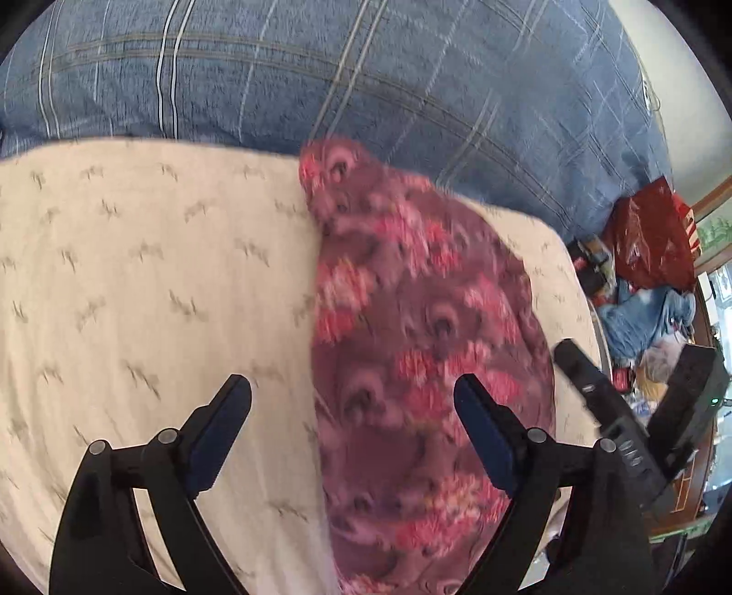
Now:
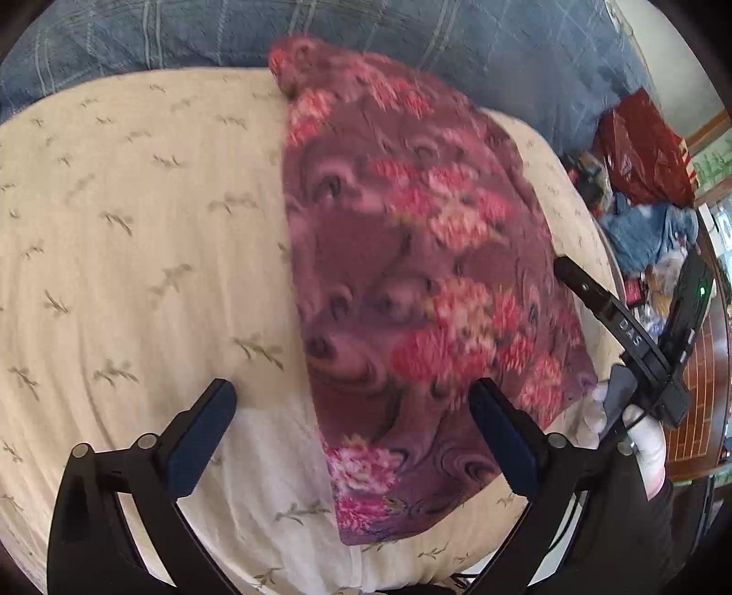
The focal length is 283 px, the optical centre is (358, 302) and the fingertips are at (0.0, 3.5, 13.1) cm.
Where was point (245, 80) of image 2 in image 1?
[269, 181]
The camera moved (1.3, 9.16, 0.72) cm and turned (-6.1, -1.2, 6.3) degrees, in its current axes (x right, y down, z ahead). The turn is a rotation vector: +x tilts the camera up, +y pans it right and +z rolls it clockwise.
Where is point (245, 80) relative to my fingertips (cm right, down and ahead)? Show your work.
Same point in image 1: (269, 181)
Lens distortion: too large to triangulate
Depth: about 18.2 cm
Right of the camera: about -10.3 cm
Down from the camera: about -20.2 cm
From the fingertips = (right, down, depth) - fingertips = (-10.3, -20.2, 18.2) - (0.0, 3.5, 13.1) = (-10.3, -23.7, 5.1) cm
Between the fingers? no
